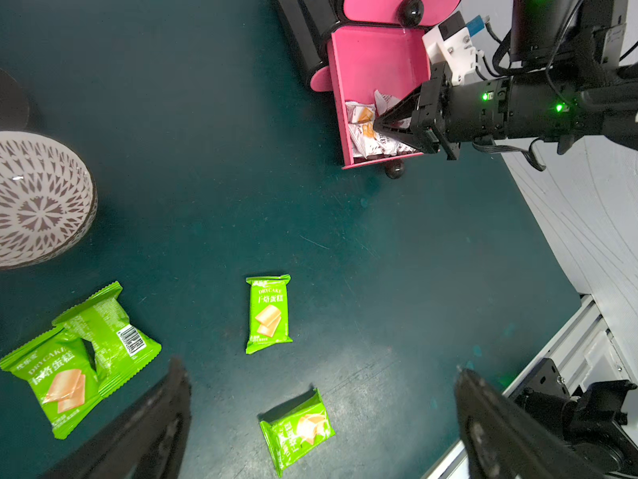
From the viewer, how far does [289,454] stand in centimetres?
28.3

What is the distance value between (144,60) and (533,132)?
44.7 centimetres

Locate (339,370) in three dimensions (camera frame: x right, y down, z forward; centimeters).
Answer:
(2.5, 15.2, 33.7)

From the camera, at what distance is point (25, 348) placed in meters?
0.239

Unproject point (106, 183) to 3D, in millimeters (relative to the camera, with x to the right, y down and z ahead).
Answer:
(-233, -58, 298)

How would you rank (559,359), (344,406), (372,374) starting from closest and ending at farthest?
(344,406) → (372,374) → (559,359)

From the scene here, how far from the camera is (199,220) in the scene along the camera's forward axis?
32.2cm

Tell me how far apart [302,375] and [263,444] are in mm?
73

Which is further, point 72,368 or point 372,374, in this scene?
point 372,374

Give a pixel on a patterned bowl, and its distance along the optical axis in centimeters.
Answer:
(16, 199), 25.9 centimeters

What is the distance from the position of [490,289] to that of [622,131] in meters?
0.323

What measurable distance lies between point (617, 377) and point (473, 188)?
1.435ft

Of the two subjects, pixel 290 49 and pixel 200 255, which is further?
pixel 290 49

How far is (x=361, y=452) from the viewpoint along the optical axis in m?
0.324

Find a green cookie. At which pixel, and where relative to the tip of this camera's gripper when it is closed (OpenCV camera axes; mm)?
(296, 428), offset (-25, 139, 192)

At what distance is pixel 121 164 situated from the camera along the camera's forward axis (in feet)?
1.009

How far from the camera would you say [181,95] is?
350 millimetres

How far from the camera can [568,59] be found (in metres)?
0.197

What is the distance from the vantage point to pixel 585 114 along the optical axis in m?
0.197
